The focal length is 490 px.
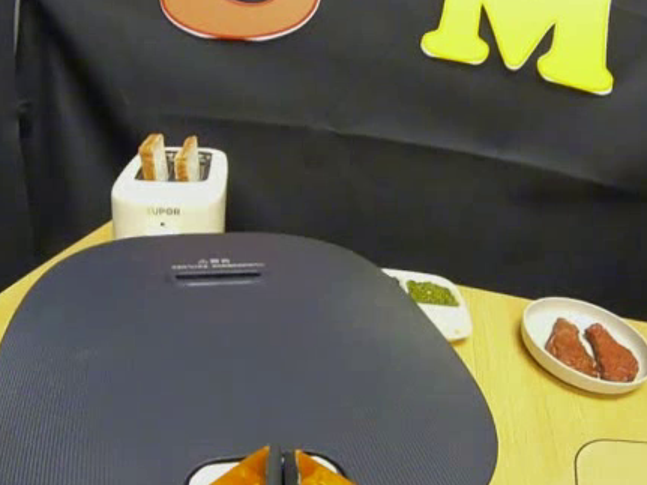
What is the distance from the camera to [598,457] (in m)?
0.350

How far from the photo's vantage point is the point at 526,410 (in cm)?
41.6

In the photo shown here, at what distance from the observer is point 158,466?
14.8 centimetres

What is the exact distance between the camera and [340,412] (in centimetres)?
18.2

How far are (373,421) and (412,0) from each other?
0.678m

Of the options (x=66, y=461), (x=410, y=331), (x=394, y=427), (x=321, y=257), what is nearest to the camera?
(x=66, y=461)

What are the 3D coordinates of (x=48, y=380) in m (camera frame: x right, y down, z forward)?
(-0.117, 0.066, 0.172)

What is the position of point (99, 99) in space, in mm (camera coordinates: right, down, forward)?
(-367, -275, 703)

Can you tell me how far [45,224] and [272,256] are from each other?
714 millimetres

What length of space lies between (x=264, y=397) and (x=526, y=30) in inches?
28.08

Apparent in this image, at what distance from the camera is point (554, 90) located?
0.659 meters

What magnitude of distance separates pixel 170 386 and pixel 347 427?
0.247 feet

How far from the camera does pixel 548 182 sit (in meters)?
0.705

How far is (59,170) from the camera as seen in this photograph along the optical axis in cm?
75.8

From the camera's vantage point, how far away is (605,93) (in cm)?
64.7

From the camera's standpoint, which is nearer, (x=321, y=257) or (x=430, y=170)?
(x=321, y=257)

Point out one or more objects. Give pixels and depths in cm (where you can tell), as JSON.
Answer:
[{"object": "rice cooker", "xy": [230, 383], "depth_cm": 18.9}, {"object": "divided dish", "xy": [433, 298], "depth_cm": 58.3}, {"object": "pale button", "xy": [215, 473]}, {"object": "toaster", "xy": [168, 191], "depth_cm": 46.5}]

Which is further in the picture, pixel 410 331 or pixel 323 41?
pixel 323 41
